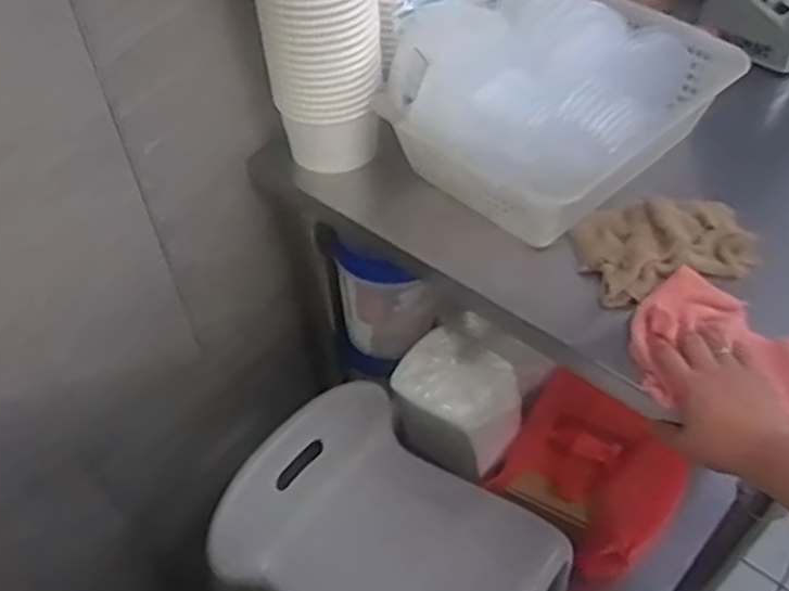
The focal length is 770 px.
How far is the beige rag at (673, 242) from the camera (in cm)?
77.0
